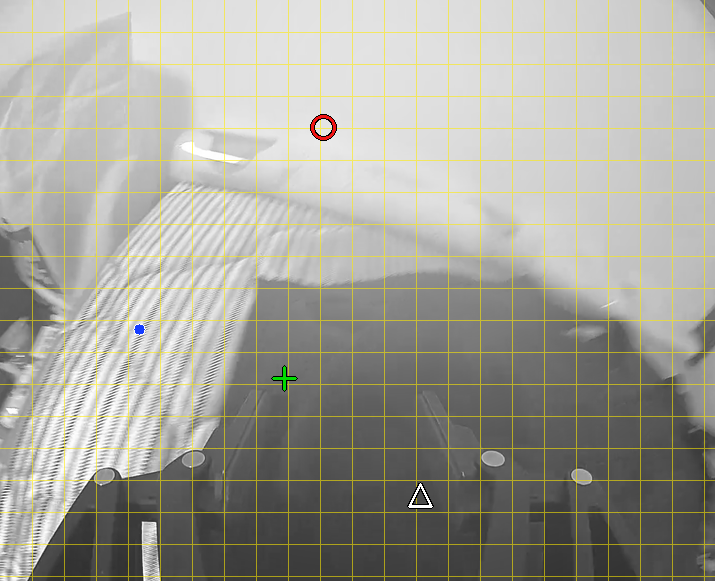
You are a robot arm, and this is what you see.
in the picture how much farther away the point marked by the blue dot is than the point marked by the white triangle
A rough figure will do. 3 cm
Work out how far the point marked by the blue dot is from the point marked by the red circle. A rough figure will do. 23 cm
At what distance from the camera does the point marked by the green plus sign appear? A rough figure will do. 14 cm
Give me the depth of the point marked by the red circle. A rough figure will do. 26 cm
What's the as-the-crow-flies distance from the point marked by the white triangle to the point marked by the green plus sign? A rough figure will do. 8 cm
